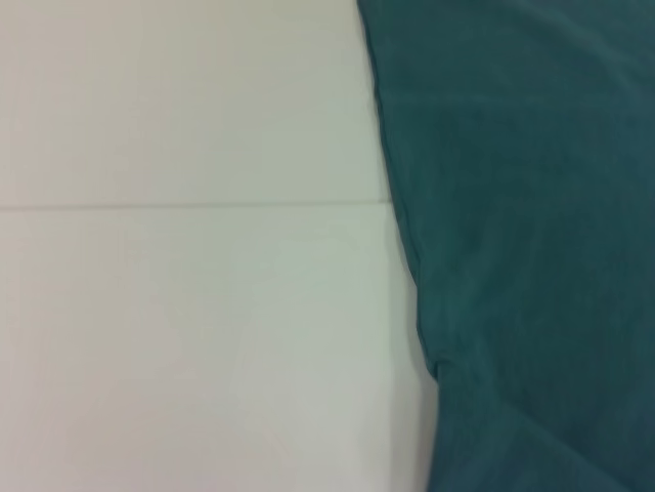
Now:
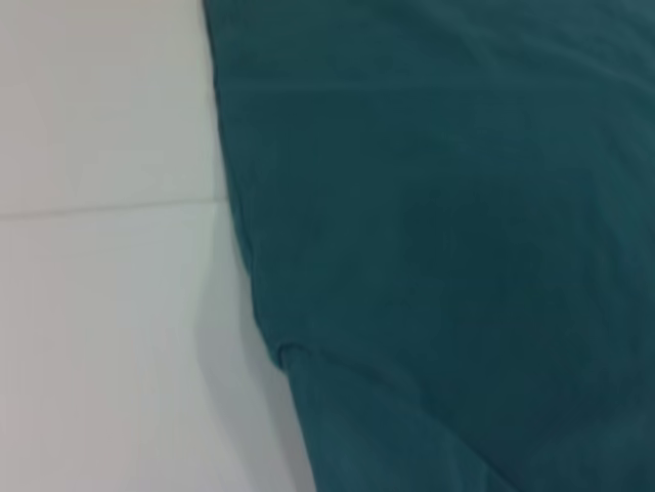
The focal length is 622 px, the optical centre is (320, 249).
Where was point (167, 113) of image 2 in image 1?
[335, 118]
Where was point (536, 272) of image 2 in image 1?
out of view
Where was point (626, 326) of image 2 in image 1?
out of view
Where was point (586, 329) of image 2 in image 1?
out of view
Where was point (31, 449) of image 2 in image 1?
[243, 405]
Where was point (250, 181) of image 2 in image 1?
[411, 188]
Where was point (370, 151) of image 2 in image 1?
[519, 167]
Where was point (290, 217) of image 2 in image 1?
[448, 225]
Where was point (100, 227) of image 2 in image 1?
[285, 219]
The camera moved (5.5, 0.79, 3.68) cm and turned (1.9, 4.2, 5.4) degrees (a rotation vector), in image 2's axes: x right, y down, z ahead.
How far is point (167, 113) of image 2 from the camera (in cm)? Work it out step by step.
Match in image 1: (335, 118)
Lens distortion: small
Corrected for the turn = (335, 118) rotated by (-1.9, -4.2, -5.4) degrees = (278, 141)
Parallax in x = 278 − 167 = 111 px
Pixels from centre = 278 − 320 = -42 px
Depth = (focal length × move right − pixels from centre × move ahead) ÷ parallax = (622 × 5.5 − (-42) × 3.68) ÷ 111 = (3421 − (-154.56)) ÷ 111 = 3575.56 ÷ 111 = 32.2 cm
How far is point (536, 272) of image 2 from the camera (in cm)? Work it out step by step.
Match in image 1: out of view, so can't triangulate
Depth ≈ 28.7 cm
